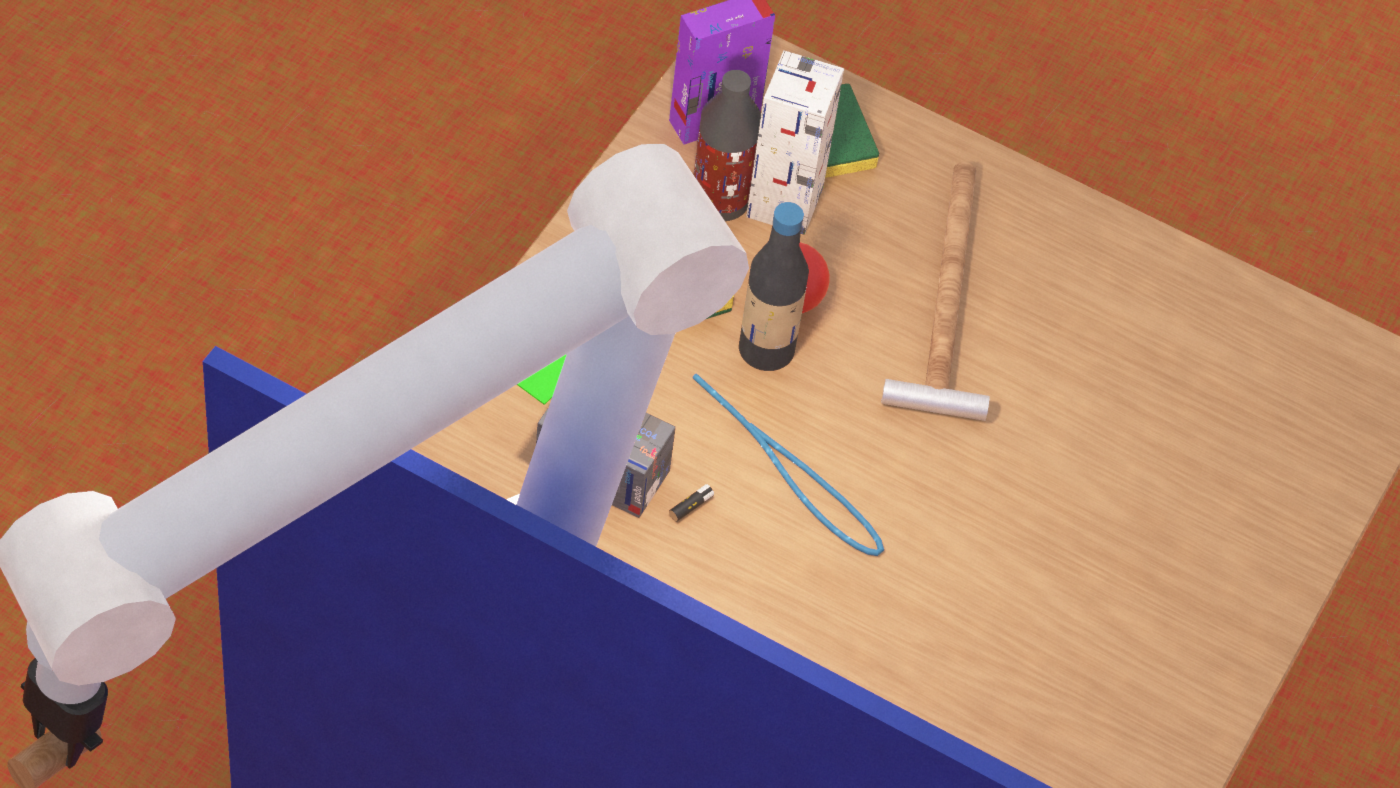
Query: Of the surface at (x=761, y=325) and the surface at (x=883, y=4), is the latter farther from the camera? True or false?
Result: True.
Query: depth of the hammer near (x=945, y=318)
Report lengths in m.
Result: 3.62
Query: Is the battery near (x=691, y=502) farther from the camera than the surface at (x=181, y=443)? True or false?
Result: False.
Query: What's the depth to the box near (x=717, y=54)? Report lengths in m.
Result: 3.66
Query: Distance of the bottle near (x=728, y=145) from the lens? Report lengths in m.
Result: 3.60
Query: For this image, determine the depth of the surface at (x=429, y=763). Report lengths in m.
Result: 3.34
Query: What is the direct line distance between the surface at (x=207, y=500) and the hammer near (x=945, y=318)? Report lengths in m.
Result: 1.06
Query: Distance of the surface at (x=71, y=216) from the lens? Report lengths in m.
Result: 4.50
